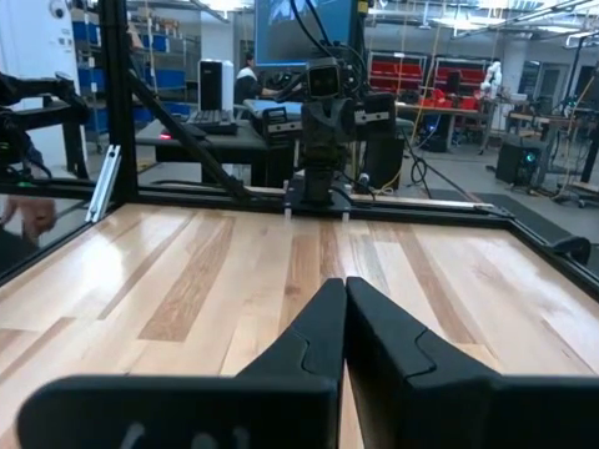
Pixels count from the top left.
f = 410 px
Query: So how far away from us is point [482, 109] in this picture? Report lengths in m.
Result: That's 4.88 m.
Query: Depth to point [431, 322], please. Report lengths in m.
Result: About 0.46 m.
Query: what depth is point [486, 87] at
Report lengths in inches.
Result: Looks like 189 in.
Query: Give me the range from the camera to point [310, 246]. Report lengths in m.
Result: Maybe 0.64 m.
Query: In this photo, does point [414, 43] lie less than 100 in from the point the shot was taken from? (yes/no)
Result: No
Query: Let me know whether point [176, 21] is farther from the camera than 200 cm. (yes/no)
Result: Yes
